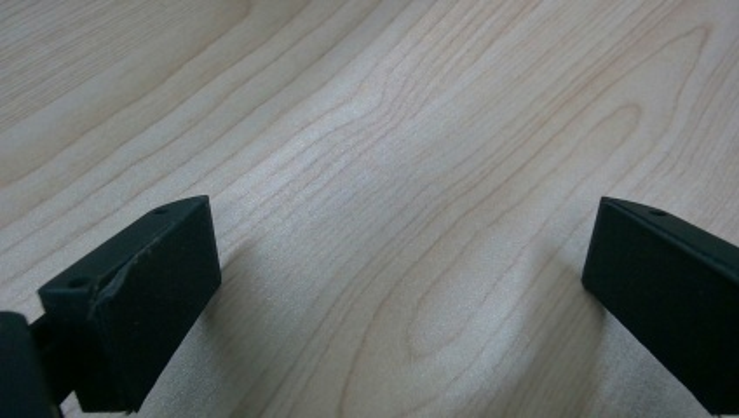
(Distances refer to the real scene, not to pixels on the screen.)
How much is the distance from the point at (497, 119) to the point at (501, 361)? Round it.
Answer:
roughly 6 cm
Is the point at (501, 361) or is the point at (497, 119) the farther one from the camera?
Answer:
the point at (497, 119)
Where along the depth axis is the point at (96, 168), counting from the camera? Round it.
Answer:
roughly 9 cm
